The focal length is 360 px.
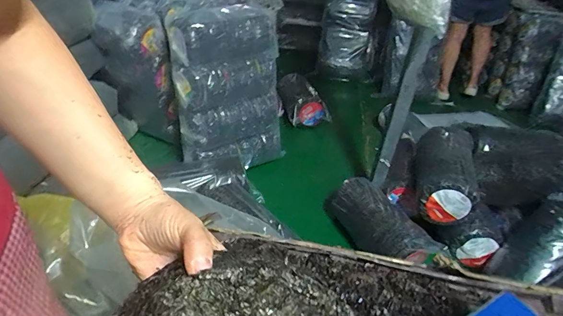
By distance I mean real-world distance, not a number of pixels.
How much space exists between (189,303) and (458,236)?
1.205 m

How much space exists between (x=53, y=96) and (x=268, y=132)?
1461 mm

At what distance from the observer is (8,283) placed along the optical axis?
1.278 feet

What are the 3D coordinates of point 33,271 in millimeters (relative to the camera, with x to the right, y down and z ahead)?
(-306, 141, 440)

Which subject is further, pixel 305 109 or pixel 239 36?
pixel 305 109

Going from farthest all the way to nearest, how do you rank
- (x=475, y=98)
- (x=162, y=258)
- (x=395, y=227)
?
(x=475, y=98) → (x=395, y=227) → (x=162, y=258)

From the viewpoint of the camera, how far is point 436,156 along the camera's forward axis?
1.426 meters

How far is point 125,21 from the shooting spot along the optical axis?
1.411m

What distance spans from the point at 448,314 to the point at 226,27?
3.991 feet

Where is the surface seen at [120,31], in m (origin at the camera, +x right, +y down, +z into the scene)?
(-0.638, -0.501, 1.414)

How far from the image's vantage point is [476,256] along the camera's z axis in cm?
123.2

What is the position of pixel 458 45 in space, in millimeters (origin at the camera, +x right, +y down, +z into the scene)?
(1007, -642, 2027)

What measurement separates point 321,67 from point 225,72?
61.64 inches

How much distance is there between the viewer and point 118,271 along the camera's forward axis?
918 millimetres

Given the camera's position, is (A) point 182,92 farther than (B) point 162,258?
Yes

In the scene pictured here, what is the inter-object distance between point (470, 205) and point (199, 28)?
1.124 meters

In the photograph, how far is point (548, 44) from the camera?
156.5 cm

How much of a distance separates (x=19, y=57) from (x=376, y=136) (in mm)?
1912

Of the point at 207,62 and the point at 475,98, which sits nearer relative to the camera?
the point at 207,62

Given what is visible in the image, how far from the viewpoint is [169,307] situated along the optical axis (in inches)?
9.75

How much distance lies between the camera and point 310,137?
1.952 meters

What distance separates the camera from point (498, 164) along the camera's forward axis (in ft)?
4.050

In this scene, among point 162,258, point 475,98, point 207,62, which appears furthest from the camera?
point 475,98
